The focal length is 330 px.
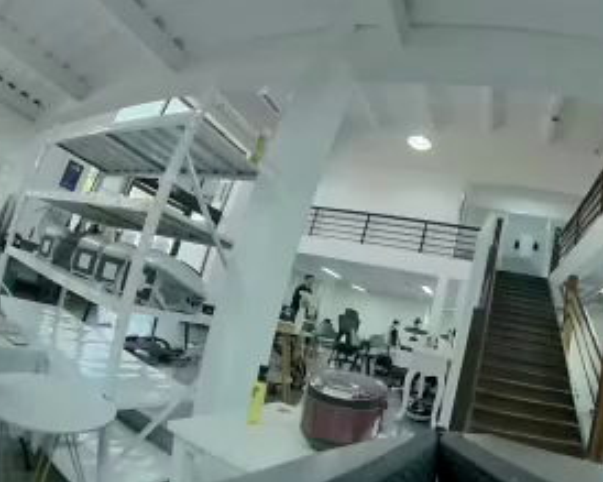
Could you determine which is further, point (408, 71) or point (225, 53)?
point (225, 53)

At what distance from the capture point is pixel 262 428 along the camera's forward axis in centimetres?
106.0

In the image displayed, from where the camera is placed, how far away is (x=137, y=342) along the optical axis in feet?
13.11

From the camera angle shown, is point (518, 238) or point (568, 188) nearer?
point (568, 188)

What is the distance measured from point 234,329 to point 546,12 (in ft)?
7.20

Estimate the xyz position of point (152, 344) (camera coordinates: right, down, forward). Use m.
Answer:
(-1.910, 1.231, 4.190)

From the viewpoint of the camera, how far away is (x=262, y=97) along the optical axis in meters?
6.74

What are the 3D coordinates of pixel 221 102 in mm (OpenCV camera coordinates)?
(-1545, -2498, 6194)

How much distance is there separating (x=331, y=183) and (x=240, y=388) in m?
7.50

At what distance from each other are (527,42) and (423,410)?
11.210 ft

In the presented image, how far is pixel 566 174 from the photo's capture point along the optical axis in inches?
227.11

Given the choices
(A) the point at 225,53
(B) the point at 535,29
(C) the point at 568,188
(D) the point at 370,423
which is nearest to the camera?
(D) the point at 370,423

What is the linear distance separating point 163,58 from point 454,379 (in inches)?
144.99

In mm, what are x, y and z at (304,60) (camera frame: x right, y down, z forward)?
(-33, -1119, 2017)

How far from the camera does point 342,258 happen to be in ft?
25.58

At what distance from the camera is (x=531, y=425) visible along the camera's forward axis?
2.35m

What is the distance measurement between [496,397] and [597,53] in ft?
10.70

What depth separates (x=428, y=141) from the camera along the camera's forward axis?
649.8 centimetres

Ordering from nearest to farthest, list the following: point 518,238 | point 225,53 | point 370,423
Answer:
point 370,423 → point 225,53 → point 518,238

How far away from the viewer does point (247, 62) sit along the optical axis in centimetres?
230.1

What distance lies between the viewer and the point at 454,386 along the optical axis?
2.62 metres

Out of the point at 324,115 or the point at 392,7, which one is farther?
the point at 324,115

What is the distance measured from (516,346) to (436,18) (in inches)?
154.30
